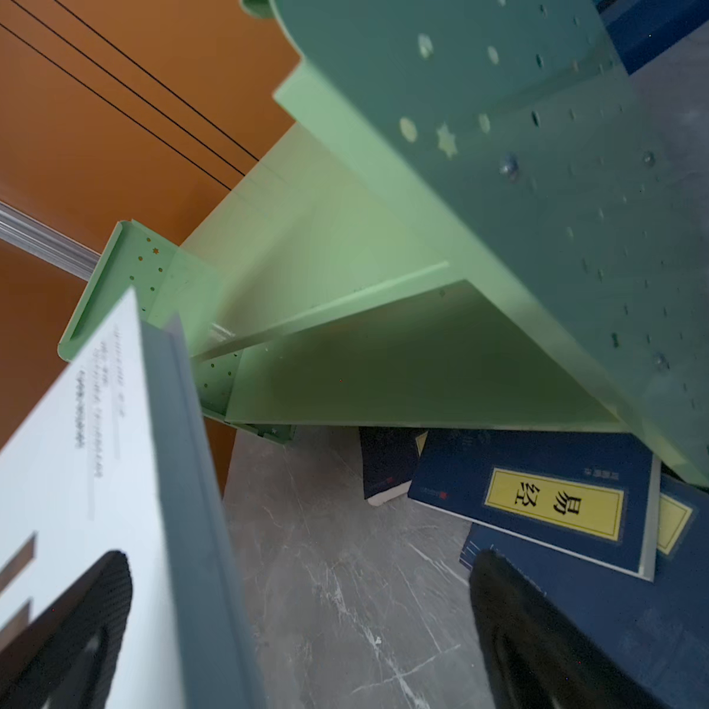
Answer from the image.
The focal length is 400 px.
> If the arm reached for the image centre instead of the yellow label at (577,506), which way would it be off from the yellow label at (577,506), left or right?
left
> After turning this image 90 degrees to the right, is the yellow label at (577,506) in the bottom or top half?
bottom
